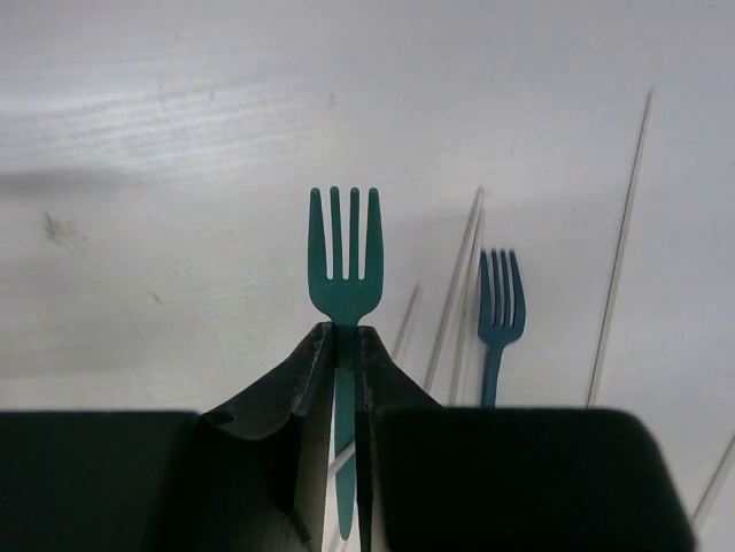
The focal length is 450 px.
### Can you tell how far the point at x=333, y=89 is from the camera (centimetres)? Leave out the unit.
20.1

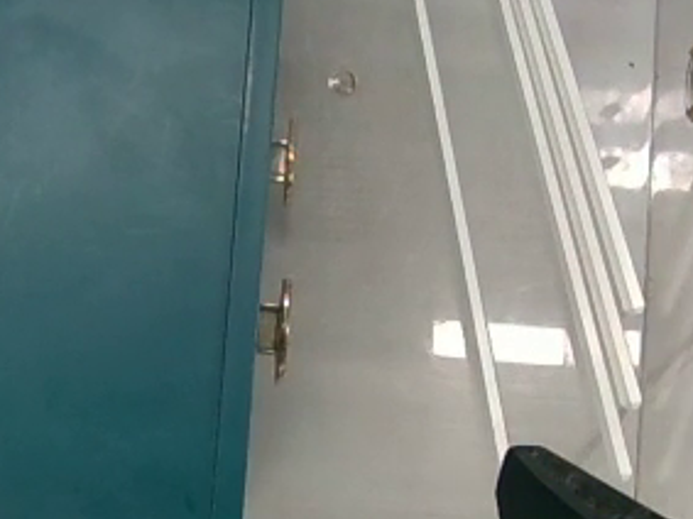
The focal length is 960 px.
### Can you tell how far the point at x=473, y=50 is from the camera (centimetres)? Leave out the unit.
51.0

